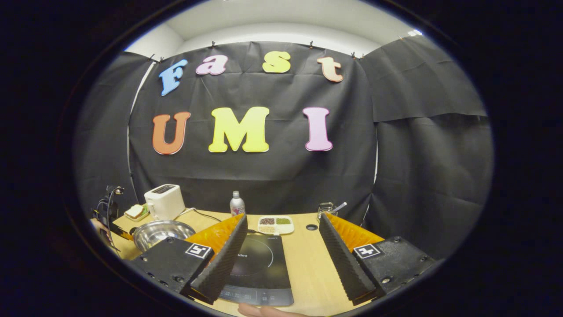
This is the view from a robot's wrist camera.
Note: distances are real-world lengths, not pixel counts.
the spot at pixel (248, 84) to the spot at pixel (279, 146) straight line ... 52.9 cm
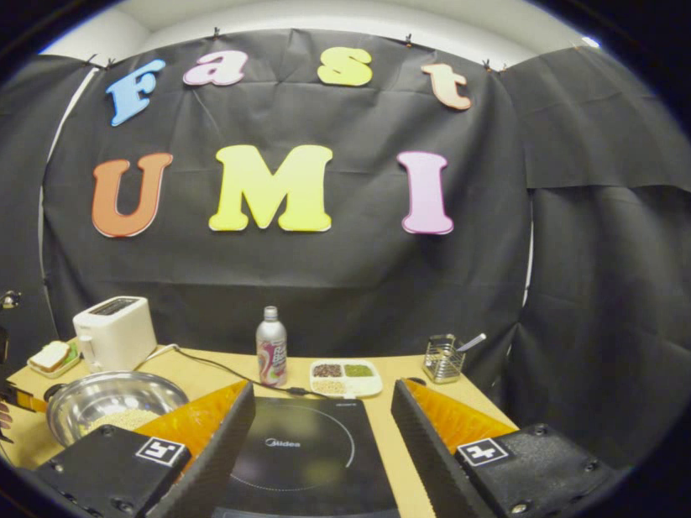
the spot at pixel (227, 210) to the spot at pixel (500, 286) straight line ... 93.9 cm
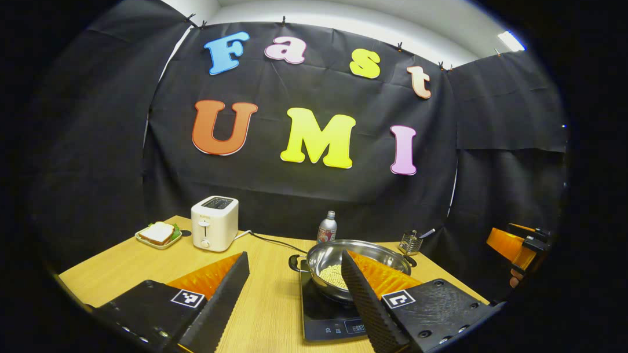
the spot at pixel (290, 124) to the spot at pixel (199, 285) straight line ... 83.7 cm
